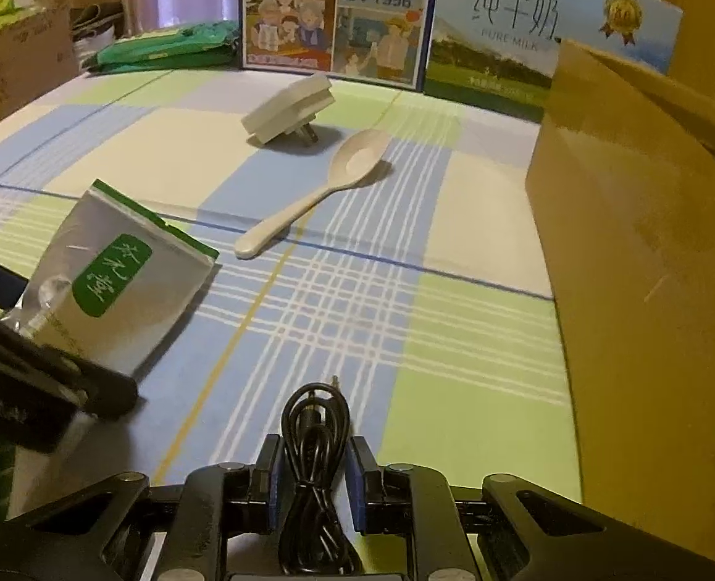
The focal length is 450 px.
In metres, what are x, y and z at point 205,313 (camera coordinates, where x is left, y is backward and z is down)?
(0.074, -0.219, 0.011)

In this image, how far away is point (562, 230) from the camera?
257 millimetres

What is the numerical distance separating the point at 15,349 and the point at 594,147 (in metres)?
0.260

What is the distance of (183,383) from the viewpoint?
7.30 inches

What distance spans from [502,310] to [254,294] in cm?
13.3

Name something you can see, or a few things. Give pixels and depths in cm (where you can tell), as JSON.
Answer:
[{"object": "spoon", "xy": [317, 194], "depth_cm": 30.2}, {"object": "table", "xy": [472, 354], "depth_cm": 21.7}, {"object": "black coiled cable", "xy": [313, 465]}, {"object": "cardboard box", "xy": [688, 279], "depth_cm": 12.0}]

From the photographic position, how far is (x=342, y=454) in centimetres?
13.9

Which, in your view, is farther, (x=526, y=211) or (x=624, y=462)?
(x=526, y=211)

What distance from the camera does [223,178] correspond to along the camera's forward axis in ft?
1.039

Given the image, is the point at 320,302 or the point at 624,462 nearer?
the point at 624,462

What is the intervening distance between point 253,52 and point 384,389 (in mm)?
475

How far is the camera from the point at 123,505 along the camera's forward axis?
0.069 meters

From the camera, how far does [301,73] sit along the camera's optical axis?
51.6 centimetres

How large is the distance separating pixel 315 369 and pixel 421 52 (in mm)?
418

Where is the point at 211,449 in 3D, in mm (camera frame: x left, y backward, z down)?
(56, -164, 61)

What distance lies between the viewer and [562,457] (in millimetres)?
178

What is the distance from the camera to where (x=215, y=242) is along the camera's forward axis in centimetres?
26.2

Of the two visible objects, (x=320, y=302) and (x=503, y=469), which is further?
(x=320, y=302)
